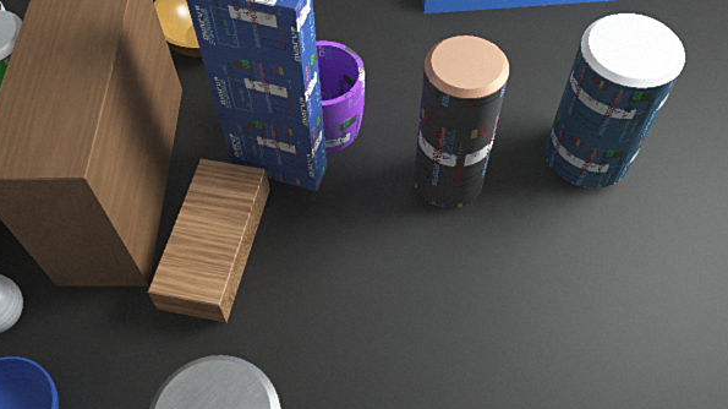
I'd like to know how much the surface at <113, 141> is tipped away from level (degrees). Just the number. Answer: 90
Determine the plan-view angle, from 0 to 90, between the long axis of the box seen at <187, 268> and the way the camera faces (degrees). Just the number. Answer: 12
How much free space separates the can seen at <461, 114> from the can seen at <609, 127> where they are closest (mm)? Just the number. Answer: 55
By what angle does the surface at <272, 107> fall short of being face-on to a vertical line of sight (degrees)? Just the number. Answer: 90
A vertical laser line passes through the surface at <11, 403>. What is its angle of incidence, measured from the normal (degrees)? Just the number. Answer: 0
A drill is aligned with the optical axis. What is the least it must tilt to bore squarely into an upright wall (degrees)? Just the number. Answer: 57
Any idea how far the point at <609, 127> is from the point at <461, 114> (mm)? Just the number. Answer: 115
